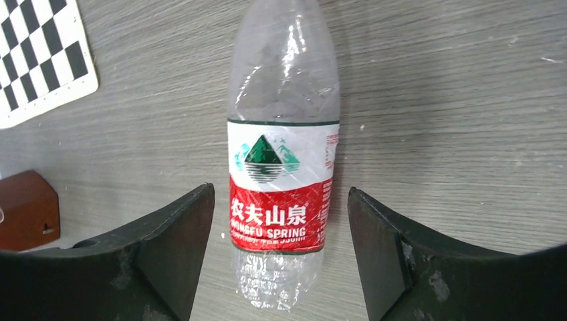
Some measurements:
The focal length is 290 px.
the bottle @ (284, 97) lateral displacement from the fingertips: Right: 0.3 centimeters
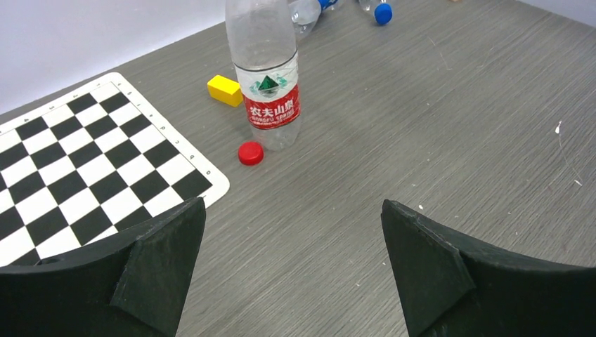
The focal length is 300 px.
the red cap lateral displacement from the fingertips: Left: 5.4 centimeters
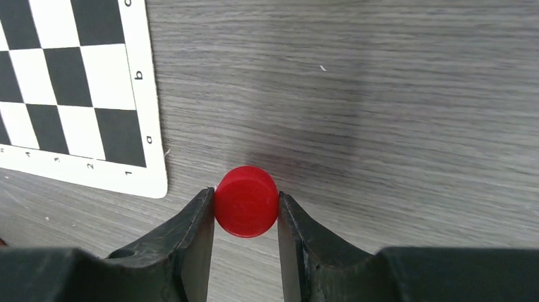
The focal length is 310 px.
the red cap lateral displacement from the fingertips: Right: 0.1 centimeters
